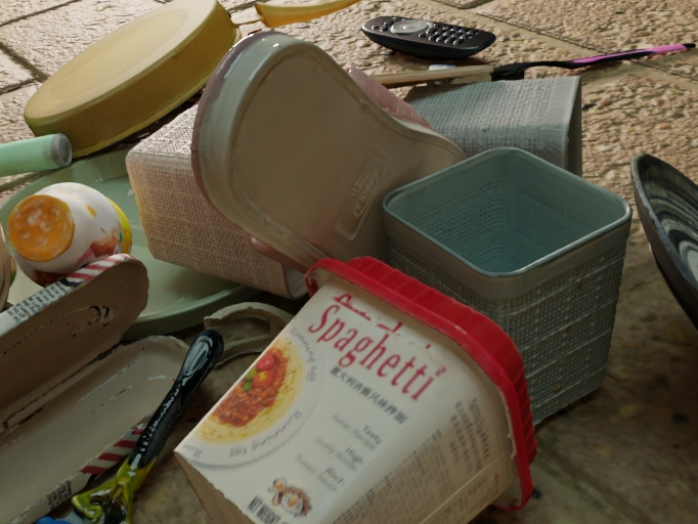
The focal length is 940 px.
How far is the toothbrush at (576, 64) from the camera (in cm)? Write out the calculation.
Edges: (490, 73), (694, 48)
Real size across the view: about 17.7 cm
Size in pixels = sqrt((694 - 490)^2 + (73 - 48)^2) = 206 px
Distance from the camera = focal length * real size / size in pixels = 940 * 17.7 / 206 = 80.8 cm
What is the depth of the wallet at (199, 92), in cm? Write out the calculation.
Edges: (254, 28), (167, 118)
Real size across the view: about 11.7 cm
Size in pixels = sqrt((254 - 167)^2 + (118 - 28)^2) = 125 px
Distance from the camera = focal length * real size / size in pixels = 940 * 11.7 / 125 = 88.0 cm
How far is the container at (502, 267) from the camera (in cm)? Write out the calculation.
Edges: (414, 181), (599, 386)
Real size across the view: about 13.9 cm
Size in pixels = sqrt((599 - 414)^2 + (386 - 181)^2) = 276 px
Distance from the camera = focal length * real size / size in pixels = 940 * 13.9 / 276 = 47.3 cm
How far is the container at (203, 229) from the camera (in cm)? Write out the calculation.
Edges: (177, 115), (294, 299)
Real size across the view: about 13.2 cm
Size in pixels = sqrt((294 - 177)^2 + (299 - 115)^2) = 218 px
Distance from the camera = focal length * real size / size in pixels = 940 * 13.2 / 218 = 56.9 cm
